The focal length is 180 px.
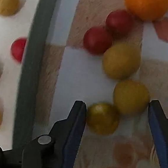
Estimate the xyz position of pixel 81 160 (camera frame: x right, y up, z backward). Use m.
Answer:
(-0.004, -0.057, -0.129)

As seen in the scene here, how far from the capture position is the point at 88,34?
5.22 inches

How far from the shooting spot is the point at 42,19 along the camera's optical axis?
0.133m

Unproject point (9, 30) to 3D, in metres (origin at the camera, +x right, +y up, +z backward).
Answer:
(-0.071, 0.046, -0.153)

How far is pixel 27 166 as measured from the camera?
0.066 meters

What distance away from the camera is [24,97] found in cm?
11.6

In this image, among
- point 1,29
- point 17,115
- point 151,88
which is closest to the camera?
point 17,115

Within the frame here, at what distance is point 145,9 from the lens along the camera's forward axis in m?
0.127

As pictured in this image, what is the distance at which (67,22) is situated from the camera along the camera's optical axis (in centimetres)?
15.5

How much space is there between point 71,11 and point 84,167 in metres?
0.132

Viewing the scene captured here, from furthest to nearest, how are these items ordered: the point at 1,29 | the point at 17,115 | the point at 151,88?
the point at 1,29, the point at 151,88, the point at 17,115

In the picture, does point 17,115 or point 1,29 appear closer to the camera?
point 17,115

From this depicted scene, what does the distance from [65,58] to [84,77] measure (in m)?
0.022

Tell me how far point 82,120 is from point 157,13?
101mm

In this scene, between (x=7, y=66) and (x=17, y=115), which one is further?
(x=7, y=66)

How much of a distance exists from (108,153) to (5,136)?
0.081 meters

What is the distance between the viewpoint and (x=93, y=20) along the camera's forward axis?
6.02 inches

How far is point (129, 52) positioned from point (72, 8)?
0.075m

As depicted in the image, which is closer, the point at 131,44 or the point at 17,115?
the point at 17,115

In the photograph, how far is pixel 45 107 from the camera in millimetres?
140

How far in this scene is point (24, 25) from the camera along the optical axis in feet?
0.503

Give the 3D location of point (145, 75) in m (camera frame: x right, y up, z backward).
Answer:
(0.048, 0.006, -0.137)

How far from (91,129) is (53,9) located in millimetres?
112
